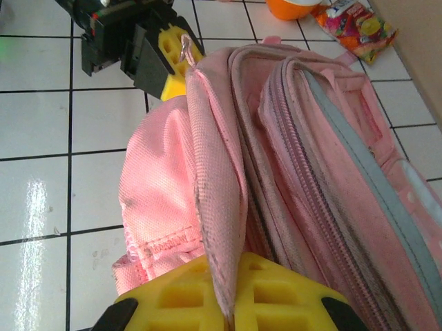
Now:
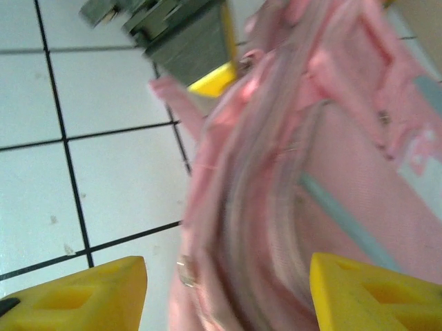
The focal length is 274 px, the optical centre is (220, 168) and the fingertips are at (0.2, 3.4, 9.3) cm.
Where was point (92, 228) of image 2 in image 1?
[74, 218]
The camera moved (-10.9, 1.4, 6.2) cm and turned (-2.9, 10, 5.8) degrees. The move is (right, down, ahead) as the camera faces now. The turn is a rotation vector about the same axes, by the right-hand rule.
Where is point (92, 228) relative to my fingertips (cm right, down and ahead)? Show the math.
Match in image 1: (74, 218)
Lens distortion: small
Without the rotation = (74, 218) rotated by (2.9, -10, -5.8) degrees = (14, 227)
Parallax in x = 14 - 92 = -78 px
Pixels from centre = 14 - 220 = -206 px
Depth = (focal length · move right - pixels from centre · move ahead) / parallax = (274 · (-10.9) - (-206) · 6.2) / (-78) = (-2986.6 - (-1277.2)) / (-78) = -1709.4 / (-78) = 21.9 cm
Right of the camera ≈ -10.4 cm
Down from the camera ≈ 4.9 cm
Offset = (right, down, depth) - fingertips = (-10.4, 4.9, 21.9) - (0.2, 3.4, 9.3) = (-10.6, 1.5, 12.6) cm
If I closed now, would that point be between the fingertips? no
